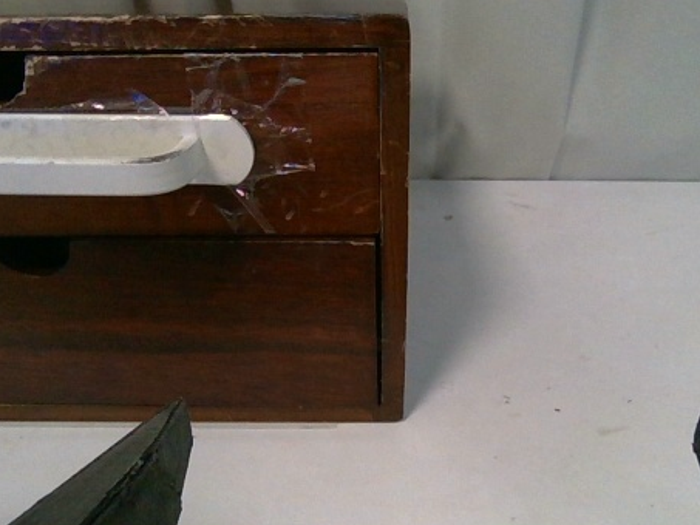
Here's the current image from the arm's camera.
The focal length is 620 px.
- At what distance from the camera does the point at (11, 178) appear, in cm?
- Maybe 23.7 cm.
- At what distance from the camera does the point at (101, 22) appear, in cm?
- Maybe 24.3 cm.
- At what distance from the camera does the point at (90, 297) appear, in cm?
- Maybe 30.6 cm.
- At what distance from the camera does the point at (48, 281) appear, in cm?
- Maybe 30.3 cm.
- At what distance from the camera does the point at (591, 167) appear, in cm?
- Maybe 62.5 cm.
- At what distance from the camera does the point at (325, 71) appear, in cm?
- Maybe 24.6 cm.
